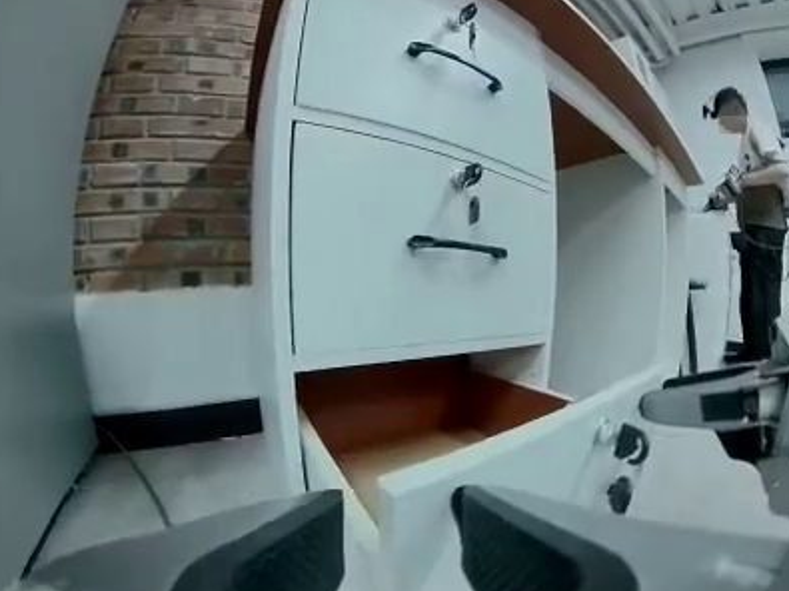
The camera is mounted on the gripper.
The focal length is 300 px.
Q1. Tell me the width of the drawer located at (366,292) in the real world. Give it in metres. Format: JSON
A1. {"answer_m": 0.170}

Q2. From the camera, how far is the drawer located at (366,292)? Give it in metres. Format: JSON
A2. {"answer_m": 0.231}

